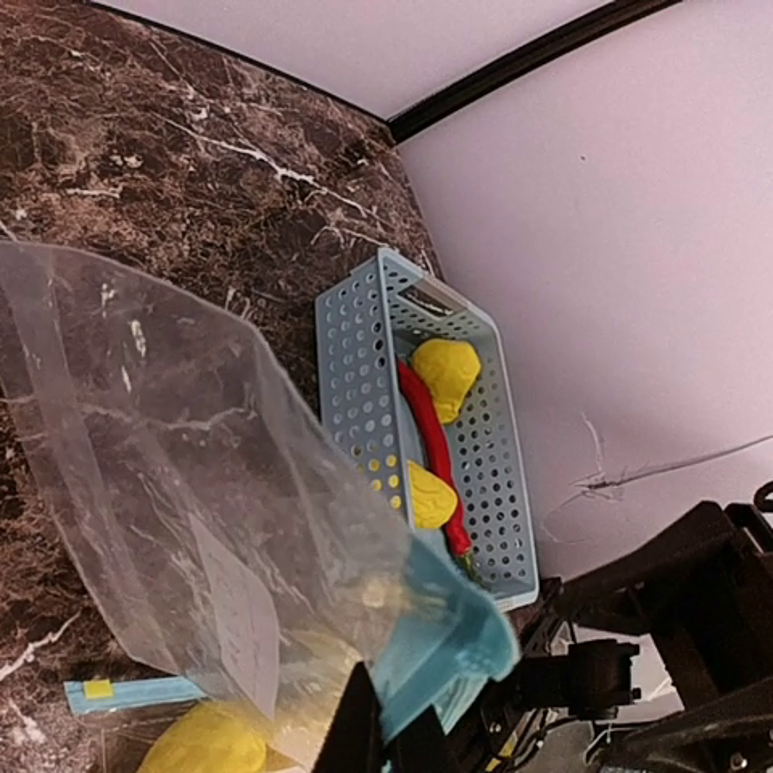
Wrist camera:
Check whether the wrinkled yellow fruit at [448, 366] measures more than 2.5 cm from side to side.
yep

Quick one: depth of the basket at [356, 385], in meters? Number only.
0.423

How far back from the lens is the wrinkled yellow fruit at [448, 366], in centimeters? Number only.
53.8

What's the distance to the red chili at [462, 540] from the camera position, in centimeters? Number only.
52.4

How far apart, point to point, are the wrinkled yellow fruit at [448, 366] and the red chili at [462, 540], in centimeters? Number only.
17.1

